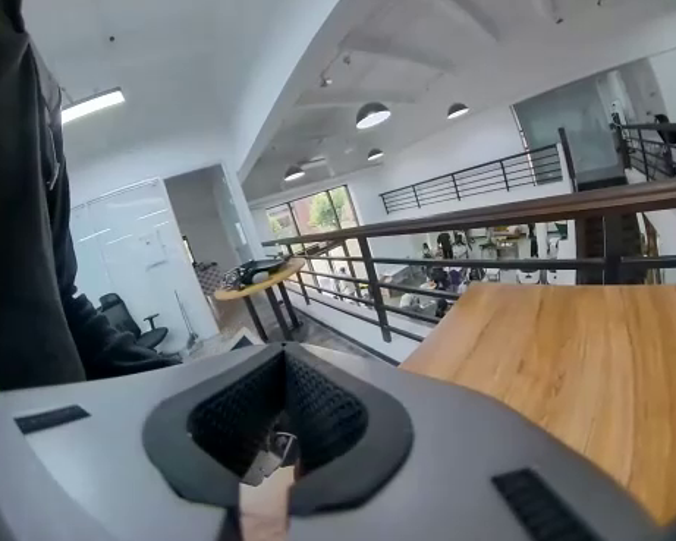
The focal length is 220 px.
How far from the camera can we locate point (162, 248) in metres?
2.297

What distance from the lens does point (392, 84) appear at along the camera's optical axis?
13.480 ft

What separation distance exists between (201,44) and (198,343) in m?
3.795

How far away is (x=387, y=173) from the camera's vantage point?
289.31 inches

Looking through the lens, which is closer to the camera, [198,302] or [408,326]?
[408,326]

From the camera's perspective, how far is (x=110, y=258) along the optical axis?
74.83 inches

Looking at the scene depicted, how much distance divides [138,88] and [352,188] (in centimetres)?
646.2

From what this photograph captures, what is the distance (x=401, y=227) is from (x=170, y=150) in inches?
122.60

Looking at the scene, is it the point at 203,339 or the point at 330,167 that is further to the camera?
the point at 330,167

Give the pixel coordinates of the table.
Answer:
[609, 368]

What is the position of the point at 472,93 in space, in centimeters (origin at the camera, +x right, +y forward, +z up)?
(356.9, 420.7, 409.4)

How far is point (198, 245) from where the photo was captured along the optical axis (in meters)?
4.177

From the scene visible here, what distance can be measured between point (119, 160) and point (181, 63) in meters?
1.547

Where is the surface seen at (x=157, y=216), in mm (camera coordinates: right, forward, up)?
(-2342, 2232, 664)

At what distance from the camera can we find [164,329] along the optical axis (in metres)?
2.166

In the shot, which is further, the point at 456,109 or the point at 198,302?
the point at 456,109

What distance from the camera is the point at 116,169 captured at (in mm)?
1797

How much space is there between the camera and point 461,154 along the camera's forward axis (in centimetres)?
537.3
